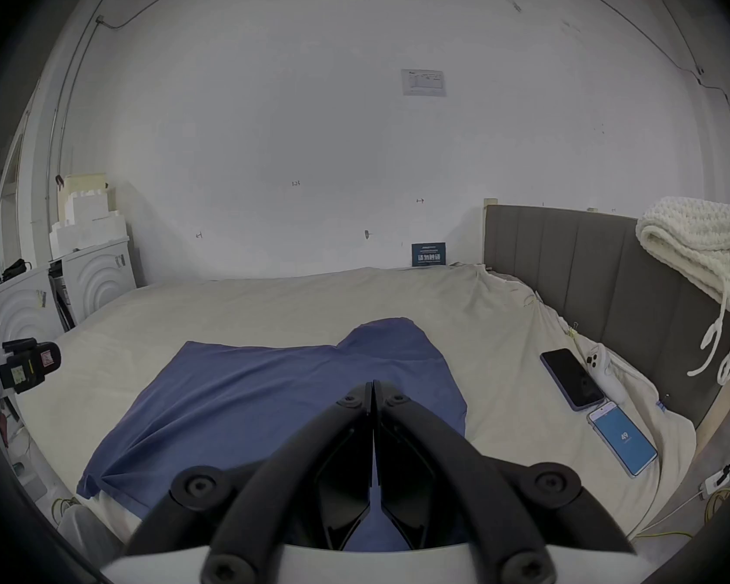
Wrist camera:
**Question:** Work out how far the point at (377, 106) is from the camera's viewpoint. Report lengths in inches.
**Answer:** approximately 38.6 in

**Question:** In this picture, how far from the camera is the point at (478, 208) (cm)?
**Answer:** approximately 113.5 cm

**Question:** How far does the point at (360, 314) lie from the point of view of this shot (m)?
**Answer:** approximately 0.726 m

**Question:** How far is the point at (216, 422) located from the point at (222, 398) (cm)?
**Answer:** approximately 6.2 cm

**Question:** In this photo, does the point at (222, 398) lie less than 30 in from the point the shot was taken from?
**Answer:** yes

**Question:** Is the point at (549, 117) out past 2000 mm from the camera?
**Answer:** no

